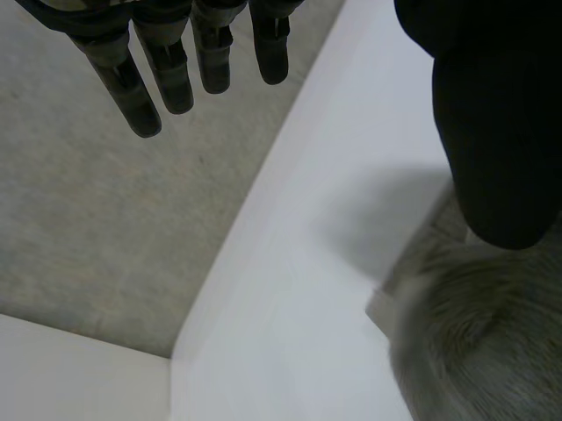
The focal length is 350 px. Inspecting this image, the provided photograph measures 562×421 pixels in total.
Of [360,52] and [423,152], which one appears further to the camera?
[360,52]

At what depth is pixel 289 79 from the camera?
0.61m

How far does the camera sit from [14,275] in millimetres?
542

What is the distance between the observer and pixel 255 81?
0.59m

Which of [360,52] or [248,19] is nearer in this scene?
[360,52]

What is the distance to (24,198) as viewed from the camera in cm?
52.3

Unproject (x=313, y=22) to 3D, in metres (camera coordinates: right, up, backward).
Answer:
(0.056, 0.333, -0.596)

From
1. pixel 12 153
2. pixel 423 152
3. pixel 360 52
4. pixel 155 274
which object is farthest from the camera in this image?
pixel 155 274

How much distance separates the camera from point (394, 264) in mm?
214

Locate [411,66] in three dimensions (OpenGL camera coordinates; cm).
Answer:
(11.2, 12.8, -29.6)

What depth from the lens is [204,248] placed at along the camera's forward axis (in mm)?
625

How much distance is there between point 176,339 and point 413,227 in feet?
1.84

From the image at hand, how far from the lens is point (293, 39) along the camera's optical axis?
1.948ft

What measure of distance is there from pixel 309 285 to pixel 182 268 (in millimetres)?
389

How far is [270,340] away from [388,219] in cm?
15.7

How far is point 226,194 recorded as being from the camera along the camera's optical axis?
61.6cm

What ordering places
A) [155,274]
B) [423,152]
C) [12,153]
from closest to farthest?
[423,152] → [12,153] → [155,274]

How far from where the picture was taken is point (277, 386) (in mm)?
270

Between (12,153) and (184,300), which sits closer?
(12,153)

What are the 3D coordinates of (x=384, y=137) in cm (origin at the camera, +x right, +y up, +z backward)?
(8.5, 6.4, -28.6)

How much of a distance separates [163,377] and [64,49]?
53.6 centimetres

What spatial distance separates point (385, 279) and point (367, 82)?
23.5 centimetres

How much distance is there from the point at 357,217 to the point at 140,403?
1.489 ft
